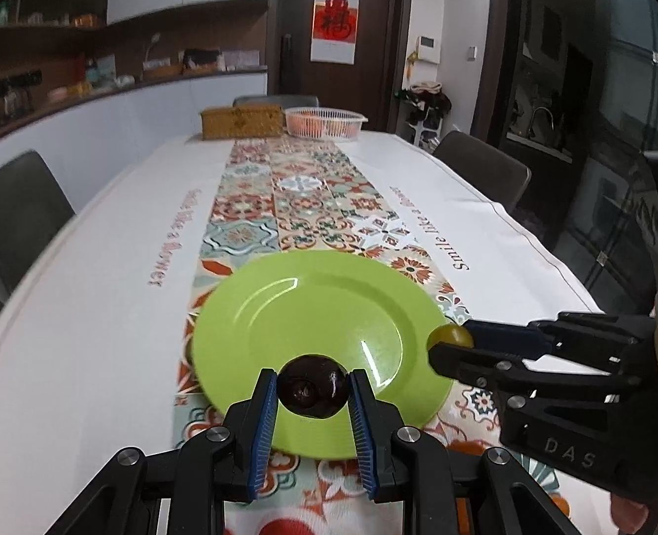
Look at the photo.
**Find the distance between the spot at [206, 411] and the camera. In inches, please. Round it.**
8 in

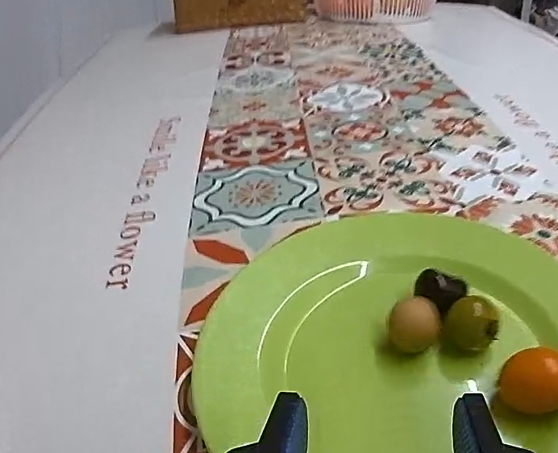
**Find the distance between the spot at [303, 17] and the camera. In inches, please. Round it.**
35 in

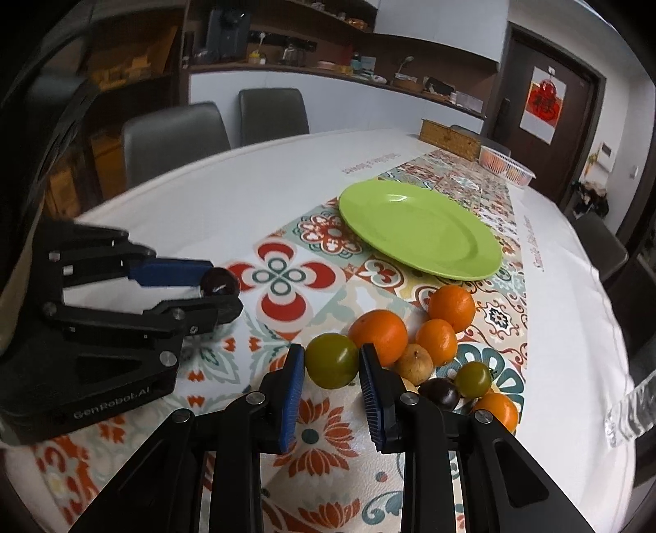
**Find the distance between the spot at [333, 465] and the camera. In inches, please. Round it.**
5 in

